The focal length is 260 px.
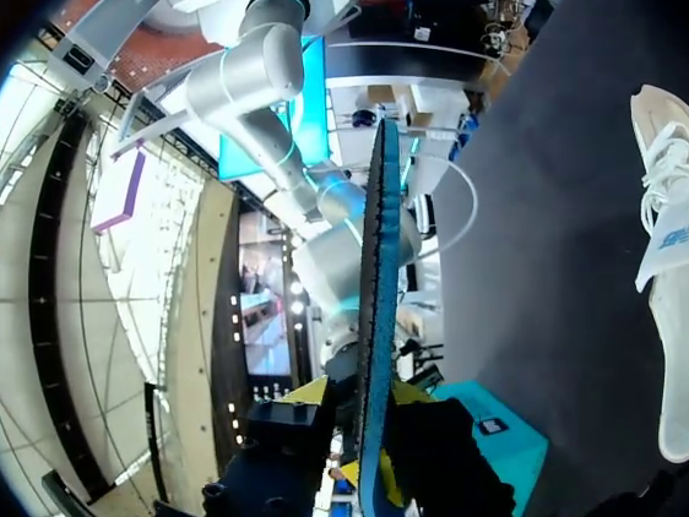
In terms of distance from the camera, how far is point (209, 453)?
4.120 meters

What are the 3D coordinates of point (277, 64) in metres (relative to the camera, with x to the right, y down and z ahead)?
(-0.093, -0.264, 0.270)

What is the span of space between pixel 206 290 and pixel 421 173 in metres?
4.978

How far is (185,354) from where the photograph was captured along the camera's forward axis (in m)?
4.665

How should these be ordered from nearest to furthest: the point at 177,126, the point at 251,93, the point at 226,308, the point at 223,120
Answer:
the point at 251,93 → the point at 223,120 → the point at 177,126 → the point at 226,308

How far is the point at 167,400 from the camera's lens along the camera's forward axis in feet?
13.952

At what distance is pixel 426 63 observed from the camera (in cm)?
145.5

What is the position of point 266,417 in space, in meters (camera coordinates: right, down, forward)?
(-0.026, 0.051, 0.070)

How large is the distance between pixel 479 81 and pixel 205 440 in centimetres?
749.0

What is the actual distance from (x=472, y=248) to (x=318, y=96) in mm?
1189

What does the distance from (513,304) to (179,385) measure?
637.6cm

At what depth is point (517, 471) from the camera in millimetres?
238

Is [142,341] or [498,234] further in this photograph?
[142,341]

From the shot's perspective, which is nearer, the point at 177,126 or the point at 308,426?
the point at 308,426

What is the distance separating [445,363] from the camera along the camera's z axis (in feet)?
2.854

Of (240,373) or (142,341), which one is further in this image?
(240,373)

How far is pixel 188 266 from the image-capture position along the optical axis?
16.532 feet

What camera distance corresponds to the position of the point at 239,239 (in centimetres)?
628.8

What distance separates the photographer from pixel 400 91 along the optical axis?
1803mm

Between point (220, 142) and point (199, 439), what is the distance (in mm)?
6192

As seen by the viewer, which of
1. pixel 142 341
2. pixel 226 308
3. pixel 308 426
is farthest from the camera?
pixel 226 308

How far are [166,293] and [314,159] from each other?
204.25 inches

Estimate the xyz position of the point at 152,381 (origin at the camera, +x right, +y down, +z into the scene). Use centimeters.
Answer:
(-433.7, 259.7, 410.3)
